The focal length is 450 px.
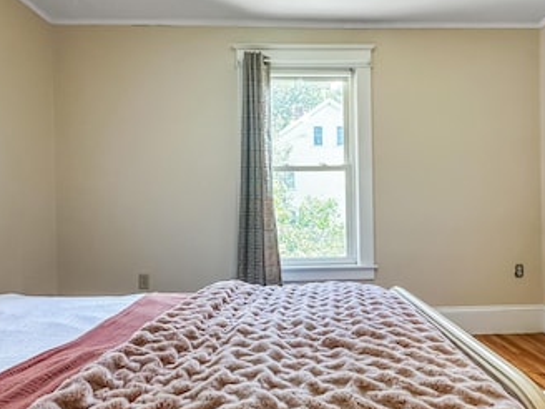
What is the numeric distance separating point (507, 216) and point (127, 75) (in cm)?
312

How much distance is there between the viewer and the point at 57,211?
11.4ft

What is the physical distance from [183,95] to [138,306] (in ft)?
6.90

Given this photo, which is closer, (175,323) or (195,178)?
(175,323)

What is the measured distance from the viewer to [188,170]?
11.3 feet

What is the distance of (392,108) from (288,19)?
104cm

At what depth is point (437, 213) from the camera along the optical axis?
3.41 metres

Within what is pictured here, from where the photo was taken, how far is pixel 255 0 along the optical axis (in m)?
3.04

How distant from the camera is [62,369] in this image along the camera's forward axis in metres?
1.05

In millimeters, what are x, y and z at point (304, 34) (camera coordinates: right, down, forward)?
(261, -1297, 3399)

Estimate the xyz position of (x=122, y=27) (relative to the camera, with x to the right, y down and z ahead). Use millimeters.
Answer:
(-1104, -1317, 3427)

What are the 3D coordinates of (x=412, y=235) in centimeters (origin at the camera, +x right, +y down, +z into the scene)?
(111, 24, 341)

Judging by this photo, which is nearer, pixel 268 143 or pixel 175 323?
pixel 175 323

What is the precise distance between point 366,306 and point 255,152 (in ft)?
6.68

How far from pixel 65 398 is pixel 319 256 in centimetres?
280

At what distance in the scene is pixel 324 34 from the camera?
11.1ft

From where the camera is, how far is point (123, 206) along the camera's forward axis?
3.46 m

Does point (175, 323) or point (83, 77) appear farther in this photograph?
point (83, 77)

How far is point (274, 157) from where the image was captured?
11.4 feet

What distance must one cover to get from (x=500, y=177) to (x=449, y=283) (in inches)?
36.6

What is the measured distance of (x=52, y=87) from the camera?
3.43 metres
